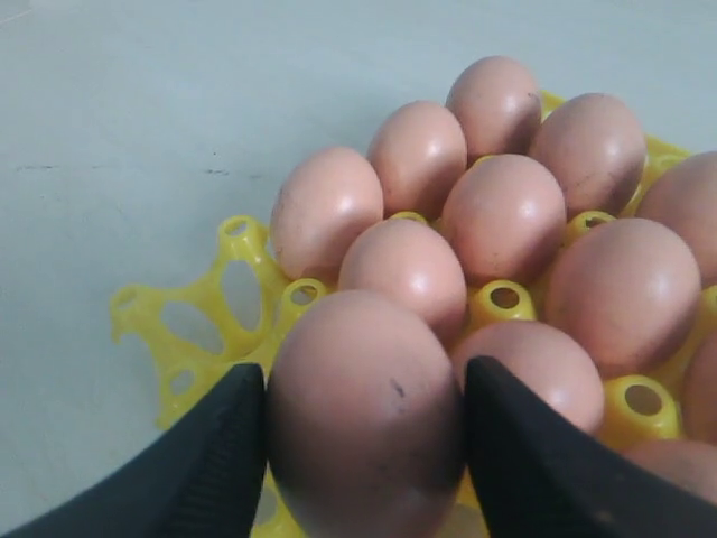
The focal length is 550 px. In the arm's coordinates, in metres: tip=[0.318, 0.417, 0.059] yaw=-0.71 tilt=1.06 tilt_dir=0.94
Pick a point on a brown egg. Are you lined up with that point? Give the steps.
Brown egg: at (364, 423)
Where the gripper would land if it went straight down: (364, 403)
Gap right in the picture ≈ 0.002 m
Gap up in the picture ≈ -0.011 m
Picture right, in the arm's axes = (cos(yaw), sin(yaw)) = (cos(-0.71), sin(-0.71)) = (0.758, -0.652)
Picture up, in the arm's axes = (-sin(yaw), cos(yaw)) = (0.652, 0.758)
Move = gap right × picture right + gap up × picture up = 0.002 × (0.758, -0.652) + (-0.011) × (0.652, 0.758) = (-0.006, -0.010) m
Target = tip + move = (0.318, 0.417) + (-0.006, -0.010) = (0.312, 0.407) m
Length of the move = √((-0.006)² + (-0.010)²) = 0.012 m
Lined up (within 0.02 m)? 0.012 < 0.02, so yes
